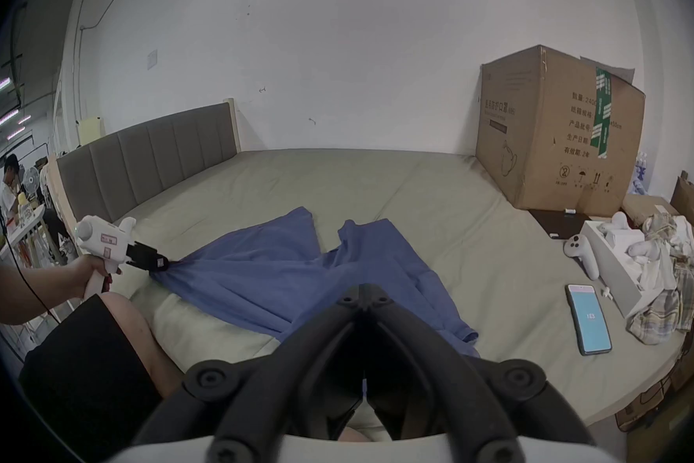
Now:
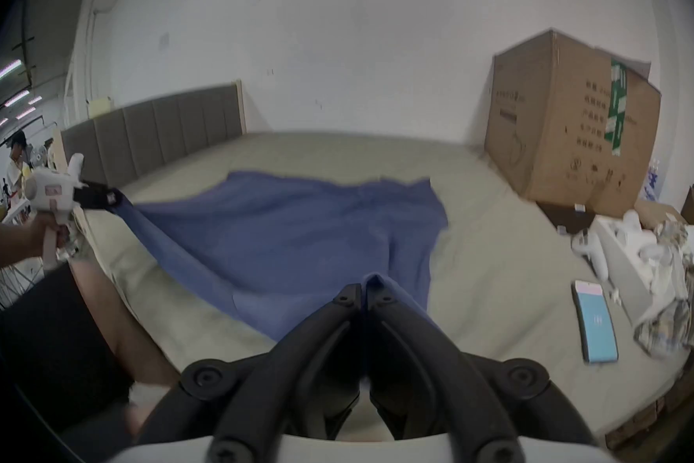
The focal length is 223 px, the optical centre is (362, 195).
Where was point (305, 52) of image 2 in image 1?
[297, 70]
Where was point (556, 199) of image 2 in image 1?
[548, 205]
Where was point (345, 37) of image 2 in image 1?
[335, 54]
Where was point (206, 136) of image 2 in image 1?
[202, 158]
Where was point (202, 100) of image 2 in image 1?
[196, 122]
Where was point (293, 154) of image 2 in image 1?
[293, 174]
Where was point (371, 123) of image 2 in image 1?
[365, 137]
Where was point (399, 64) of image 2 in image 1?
[390, 79]
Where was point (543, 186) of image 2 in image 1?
[535, 194]
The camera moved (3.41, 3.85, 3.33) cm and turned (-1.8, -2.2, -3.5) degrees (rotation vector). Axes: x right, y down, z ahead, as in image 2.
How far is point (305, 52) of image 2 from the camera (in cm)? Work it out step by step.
Same point in image 1: (297, 70)
Lens distortion: too large to triangulate
Estimated depth: about 108.6 cm
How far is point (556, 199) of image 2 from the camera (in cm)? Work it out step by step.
Same point in image 1: (548, 205)
Lens distortion: too large to triangulate
Estimated depth: about 50.4 cm
